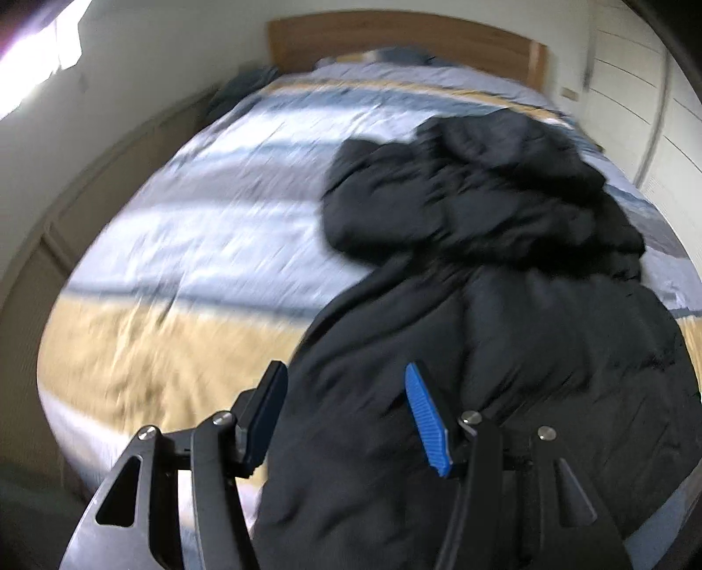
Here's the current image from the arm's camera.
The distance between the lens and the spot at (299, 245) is 0.32 metres.
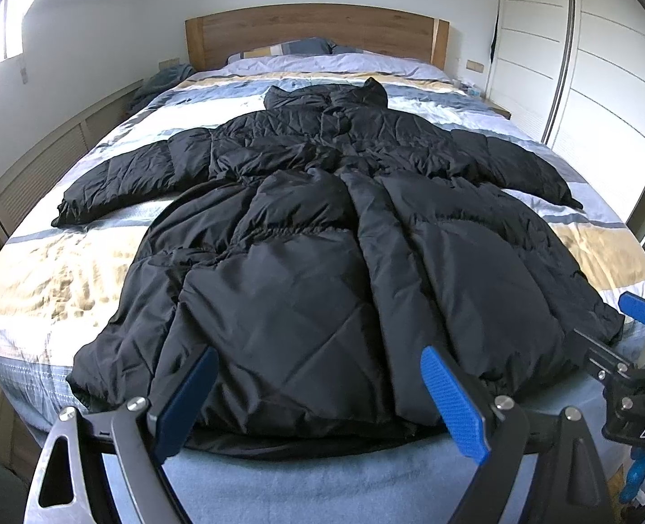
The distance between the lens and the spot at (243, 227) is 0.26 metres.
